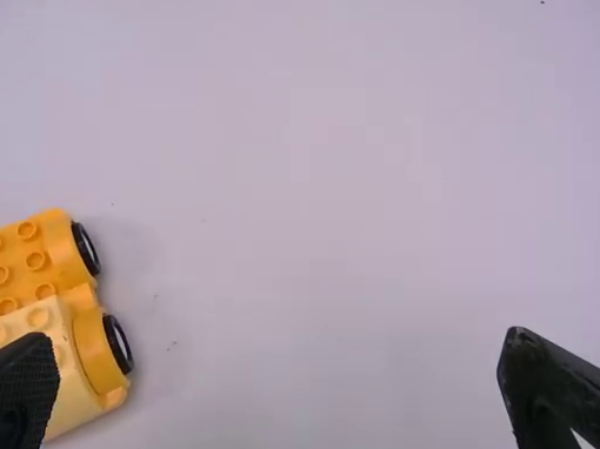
The paler yellow block at pixel (73,382) is the target; the vertical direction the yellow car needs to travel in the image is down.
In the image, the sideways direction away from the paler yellow block at pixel (73,382) for the gripper is right.
Relative to the gripper, the yellow car is on the left.
